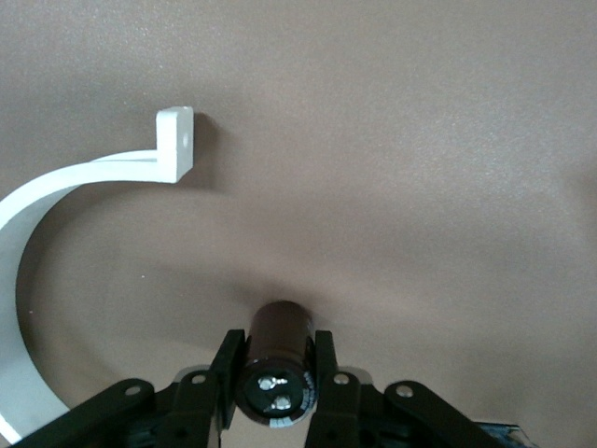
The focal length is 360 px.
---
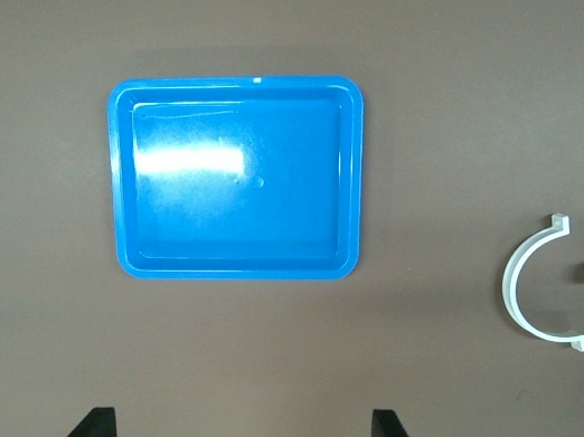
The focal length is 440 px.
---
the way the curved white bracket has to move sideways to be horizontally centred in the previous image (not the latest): right.
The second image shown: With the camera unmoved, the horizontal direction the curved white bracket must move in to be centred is left.
